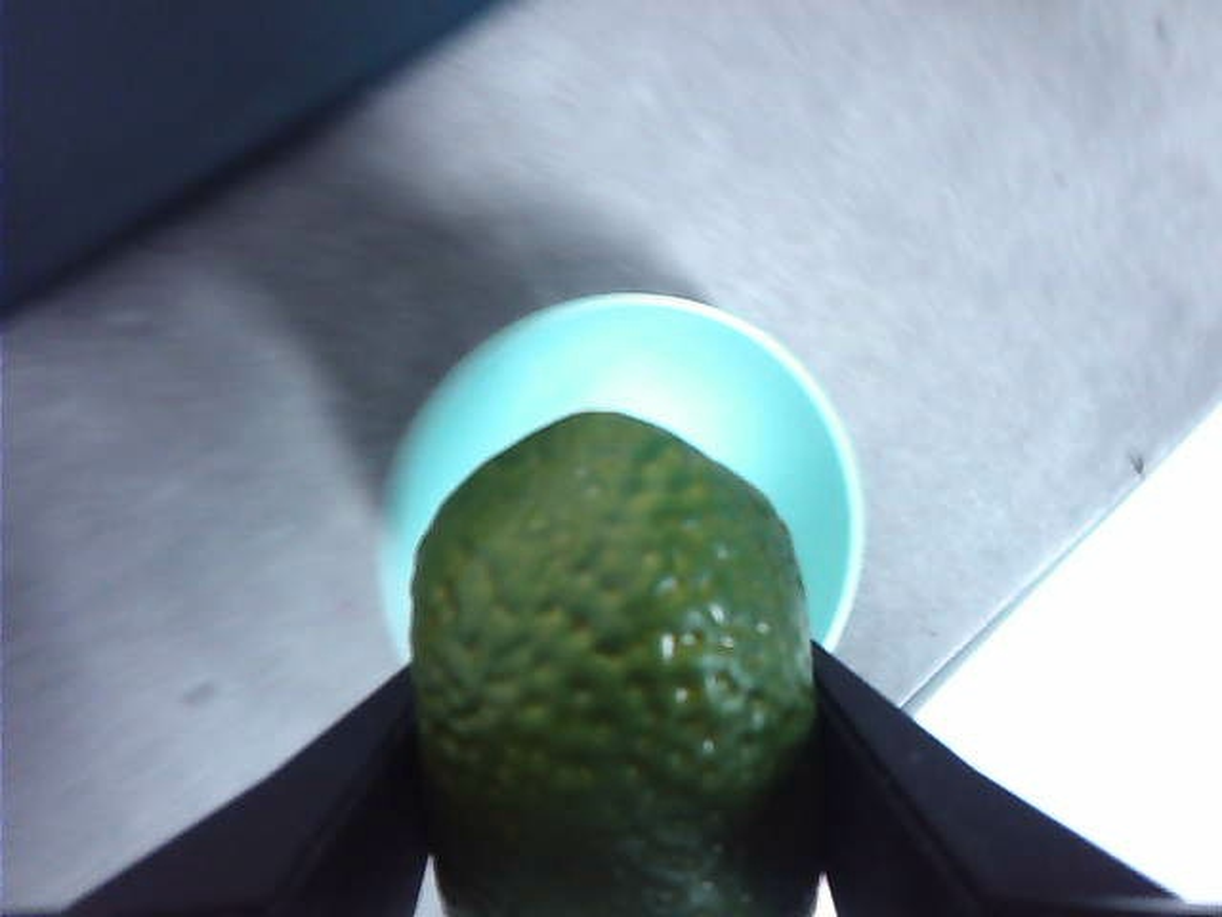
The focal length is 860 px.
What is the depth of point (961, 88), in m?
0.305
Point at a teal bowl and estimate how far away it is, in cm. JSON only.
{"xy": [669, 362], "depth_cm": 24.5}
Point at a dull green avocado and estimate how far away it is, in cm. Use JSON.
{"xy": [613, 679], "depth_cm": 7.9}
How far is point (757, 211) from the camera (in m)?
0.286
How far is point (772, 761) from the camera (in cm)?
8.5
